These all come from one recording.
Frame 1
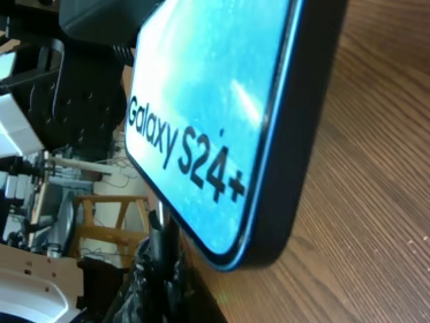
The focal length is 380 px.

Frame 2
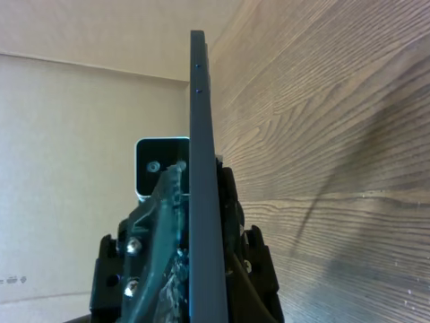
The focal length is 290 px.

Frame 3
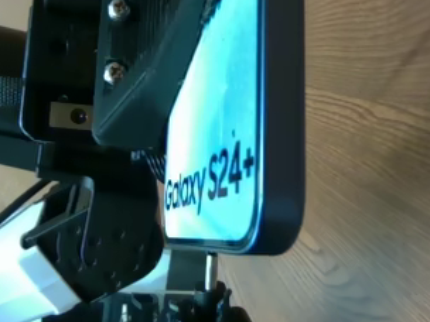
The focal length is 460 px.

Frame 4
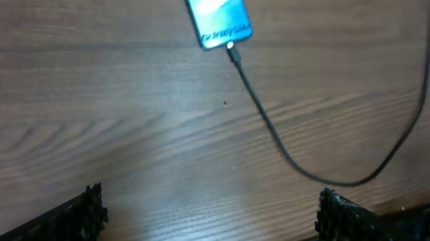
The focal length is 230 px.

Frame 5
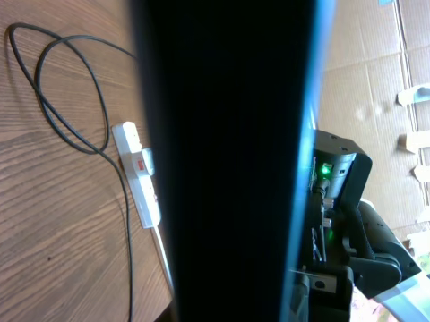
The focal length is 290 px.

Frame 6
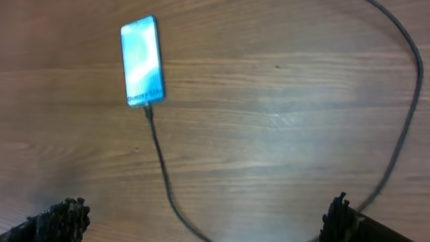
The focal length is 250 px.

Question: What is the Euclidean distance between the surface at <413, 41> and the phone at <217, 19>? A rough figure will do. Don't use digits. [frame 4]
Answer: Thirty-six centimetres

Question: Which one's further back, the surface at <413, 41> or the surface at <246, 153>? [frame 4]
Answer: The surface at <413, 41>

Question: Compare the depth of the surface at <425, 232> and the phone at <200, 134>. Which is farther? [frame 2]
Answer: The surface at <425, 232>

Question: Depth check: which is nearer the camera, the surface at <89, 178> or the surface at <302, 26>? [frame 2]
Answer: The surface at <302, 26>

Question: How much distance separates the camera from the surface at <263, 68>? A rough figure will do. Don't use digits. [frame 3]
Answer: Seven centimetres

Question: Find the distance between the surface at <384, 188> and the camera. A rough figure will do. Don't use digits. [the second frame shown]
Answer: Twenty-six centimetres

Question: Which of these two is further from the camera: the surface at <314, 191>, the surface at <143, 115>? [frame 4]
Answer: The surface at <314, 191>

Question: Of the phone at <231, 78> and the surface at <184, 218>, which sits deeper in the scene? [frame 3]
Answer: The surface at <184, 218>

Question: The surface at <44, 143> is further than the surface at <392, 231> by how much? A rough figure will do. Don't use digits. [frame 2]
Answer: Fifty-seven centimetres

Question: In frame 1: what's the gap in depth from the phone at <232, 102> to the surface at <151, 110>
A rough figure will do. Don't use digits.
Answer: Three centimetres

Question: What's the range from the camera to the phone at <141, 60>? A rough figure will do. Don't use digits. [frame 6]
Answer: Forty-four centimetres

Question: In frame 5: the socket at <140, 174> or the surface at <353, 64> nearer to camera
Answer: The socket at <140, 174>

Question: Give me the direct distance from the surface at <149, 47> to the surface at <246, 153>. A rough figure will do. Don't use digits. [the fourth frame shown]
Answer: Nineteen centimetres

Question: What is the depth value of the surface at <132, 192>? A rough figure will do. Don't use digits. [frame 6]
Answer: Forty-two centimetres

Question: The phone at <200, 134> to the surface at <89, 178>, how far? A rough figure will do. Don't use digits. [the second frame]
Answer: Eighty-three centimetres

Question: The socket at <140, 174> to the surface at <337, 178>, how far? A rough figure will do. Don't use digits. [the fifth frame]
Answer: Thirty-nine centimetres

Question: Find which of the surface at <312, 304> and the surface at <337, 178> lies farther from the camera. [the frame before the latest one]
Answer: The surface at <337, 178>

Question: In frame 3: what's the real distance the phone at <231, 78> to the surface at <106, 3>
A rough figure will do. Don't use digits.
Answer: Nine centimetres

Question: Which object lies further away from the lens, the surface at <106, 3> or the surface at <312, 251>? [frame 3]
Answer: The surface at <312, 251>

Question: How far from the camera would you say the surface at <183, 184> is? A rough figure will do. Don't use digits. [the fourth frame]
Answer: Twenty-nine centimetres

